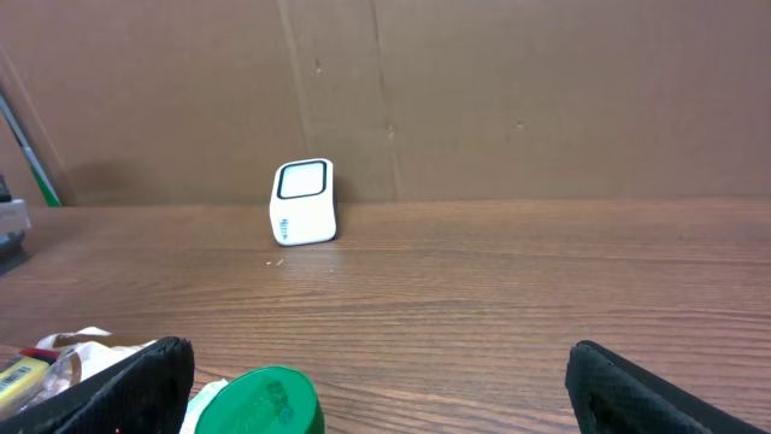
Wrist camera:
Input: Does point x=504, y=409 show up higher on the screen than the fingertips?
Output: no
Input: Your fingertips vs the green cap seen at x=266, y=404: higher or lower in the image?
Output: higher
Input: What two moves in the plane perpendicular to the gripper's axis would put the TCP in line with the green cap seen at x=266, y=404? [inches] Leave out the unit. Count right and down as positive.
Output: -2.5, 4.5
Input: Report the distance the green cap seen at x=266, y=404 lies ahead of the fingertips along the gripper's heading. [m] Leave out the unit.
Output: 0.080
